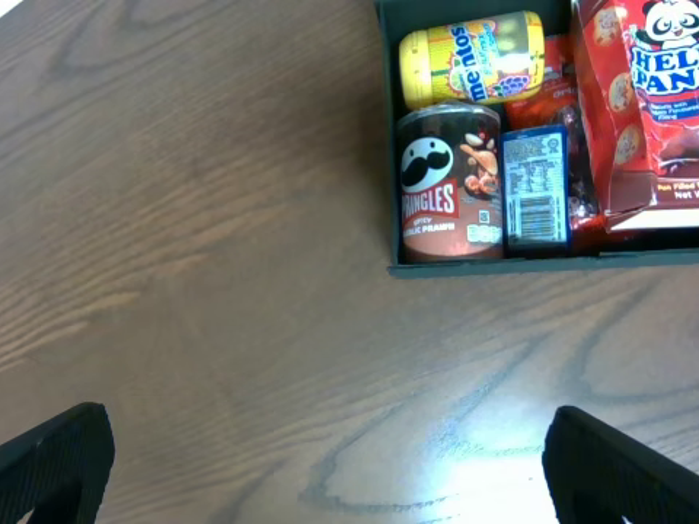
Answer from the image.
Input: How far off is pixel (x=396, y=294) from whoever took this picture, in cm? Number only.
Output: 36.8
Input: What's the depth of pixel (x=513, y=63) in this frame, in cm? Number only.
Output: 30.2
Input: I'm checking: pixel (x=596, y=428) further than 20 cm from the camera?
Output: No
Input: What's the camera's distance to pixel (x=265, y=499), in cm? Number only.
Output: 37.5
